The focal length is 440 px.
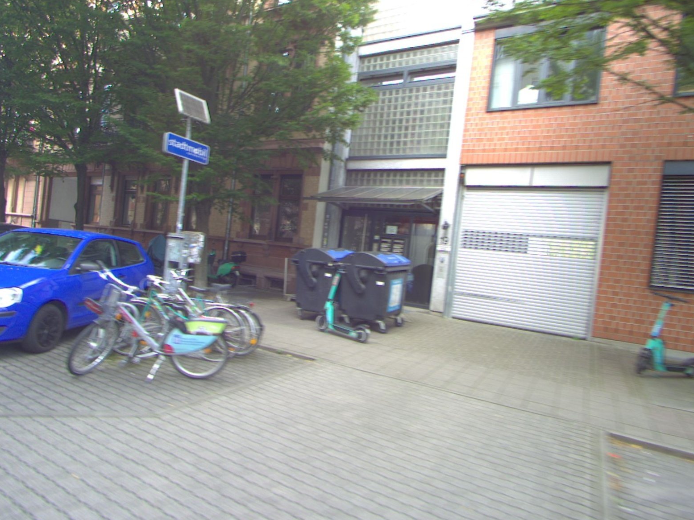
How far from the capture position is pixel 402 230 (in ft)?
46.1

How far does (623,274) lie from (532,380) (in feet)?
16.1

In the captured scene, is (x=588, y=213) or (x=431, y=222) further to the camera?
(x=431, y=222)

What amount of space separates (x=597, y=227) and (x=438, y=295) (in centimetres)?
375

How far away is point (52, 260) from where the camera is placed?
668 cm

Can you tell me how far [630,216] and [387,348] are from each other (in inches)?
244

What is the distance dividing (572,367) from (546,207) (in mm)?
4493

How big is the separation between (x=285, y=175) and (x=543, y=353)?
30.0 feet

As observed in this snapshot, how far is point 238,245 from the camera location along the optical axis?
14.5 m

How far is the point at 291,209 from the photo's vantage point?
1907 cm

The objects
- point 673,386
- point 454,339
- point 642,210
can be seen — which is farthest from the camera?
point 642,210

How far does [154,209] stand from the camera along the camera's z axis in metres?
17.0

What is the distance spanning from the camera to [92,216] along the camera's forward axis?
19640mm

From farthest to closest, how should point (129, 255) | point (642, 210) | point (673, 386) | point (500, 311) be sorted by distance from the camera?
point (500, 311)
point (642, 210)
point (129, 255)
point (673, 386)

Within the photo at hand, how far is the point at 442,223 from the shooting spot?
449 inches

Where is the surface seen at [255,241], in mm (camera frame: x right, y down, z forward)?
(-2958, -556, 14049)

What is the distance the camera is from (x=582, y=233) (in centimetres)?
1013

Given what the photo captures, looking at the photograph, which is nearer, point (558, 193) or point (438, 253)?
point (558, 193)

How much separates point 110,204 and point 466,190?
14.5 metres

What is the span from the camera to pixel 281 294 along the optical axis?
42.5 feet

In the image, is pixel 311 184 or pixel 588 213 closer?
pixel 588 213

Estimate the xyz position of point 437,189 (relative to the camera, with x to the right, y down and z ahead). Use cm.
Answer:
(230, -172, 1148)

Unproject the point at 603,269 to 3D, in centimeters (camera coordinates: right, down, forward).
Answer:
(547, 19, 973)
